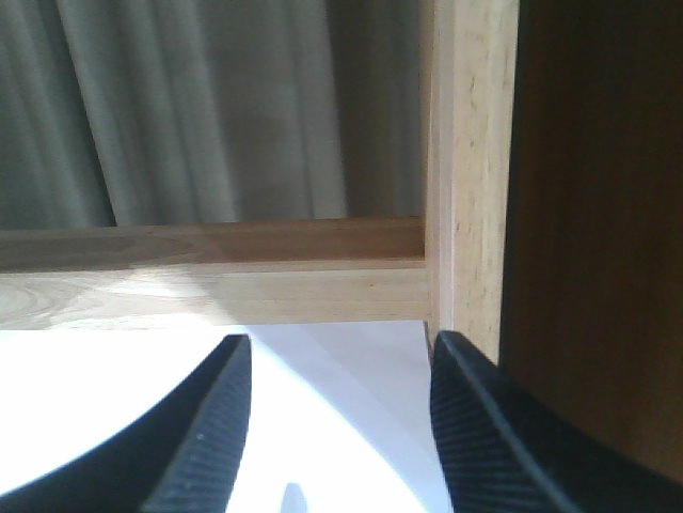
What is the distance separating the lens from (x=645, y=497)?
58mm

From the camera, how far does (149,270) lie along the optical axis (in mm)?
373

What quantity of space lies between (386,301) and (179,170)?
40.2 cm

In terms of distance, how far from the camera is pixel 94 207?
693 millimetres

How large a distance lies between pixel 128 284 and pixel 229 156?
0.296 meters

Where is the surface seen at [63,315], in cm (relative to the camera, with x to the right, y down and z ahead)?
(-19.1, 5.2, 36.5)

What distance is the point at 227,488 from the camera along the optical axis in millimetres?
91

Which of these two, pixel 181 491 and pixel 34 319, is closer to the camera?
pixel 181 491

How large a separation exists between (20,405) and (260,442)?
0.156m

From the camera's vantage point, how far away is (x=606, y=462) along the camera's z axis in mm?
66

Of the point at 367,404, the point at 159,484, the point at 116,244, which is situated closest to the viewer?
the point at 159,484

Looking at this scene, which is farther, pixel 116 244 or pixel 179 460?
pixel 116 244

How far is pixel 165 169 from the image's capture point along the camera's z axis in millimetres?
645

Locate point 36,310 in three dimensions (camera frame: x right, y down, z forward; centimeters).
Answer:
(-21.4, 5.0, 37.4)

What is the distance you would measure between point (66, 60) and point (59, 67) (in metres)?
0.013

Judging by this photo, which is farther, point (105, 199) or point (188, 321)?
point (105, 199)

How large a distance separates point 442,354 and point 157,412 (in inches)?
2.12

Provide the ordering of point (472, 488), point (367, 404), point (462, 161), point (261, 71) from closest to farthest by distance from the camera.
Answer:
point (472, 488) → point (462, 161) → point (367, 404) → point (261, 71)

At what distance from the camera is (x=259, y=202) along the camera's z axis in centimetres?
67.4

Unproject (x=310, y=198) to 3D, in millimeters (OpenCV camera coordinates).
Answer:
(-40, -52, 666)

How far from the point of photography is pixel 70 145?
0.637 m

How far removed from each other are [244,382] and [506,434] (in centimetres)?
5.4

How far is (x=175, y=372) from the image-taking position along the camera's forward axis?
12.89 inches
